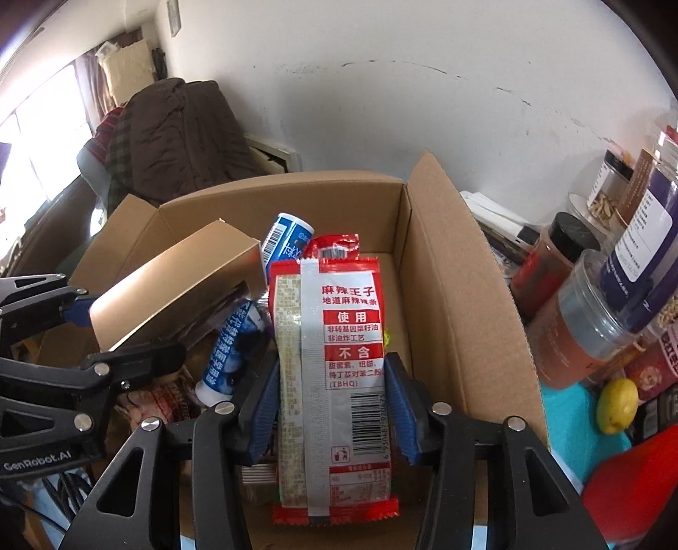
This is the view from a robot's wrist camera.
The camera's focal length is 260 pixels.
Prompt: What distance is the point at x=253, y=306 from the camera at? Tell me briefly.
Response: Roughly 0.158 meters from the viewpoint.

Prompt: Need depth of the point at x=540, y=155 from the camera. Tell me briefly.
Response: Looks like 0.224 meters.

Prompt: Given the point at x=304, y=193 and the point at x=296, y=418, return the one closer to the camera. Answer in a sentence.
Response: The point at x=296, y=418 is nearer the lens.

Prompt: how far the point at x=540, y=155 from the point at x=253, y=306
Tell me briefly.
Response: Approximately 0.370 meters.

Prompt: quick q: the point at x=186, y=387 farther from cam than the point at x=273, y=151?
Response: No

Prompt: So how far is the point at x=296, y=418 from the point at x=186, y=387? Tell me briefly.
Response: Close to 0.105 meters.

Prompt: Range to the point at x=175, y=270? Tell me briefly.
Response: Maybe 0.113 meters.

